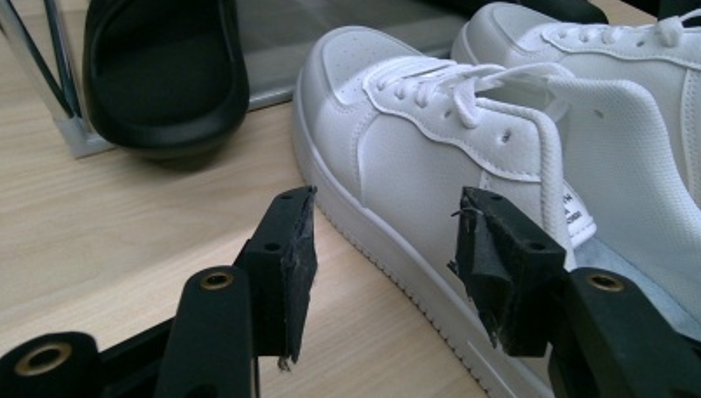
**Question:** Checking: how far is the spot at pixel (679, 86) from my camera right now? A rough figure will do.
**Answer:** 0.18 m.

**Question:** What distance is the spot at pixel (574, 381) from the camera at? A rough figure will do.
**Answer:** 0.07 m.

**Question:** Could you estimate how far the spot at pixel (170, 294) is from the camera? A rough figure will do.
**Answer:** 0.18 m.

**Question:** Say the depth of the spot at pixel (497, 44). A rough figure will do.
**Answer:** 0.27 m.

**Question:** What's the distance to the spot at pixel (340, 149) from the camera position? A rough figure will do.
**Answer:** 0.19 m.

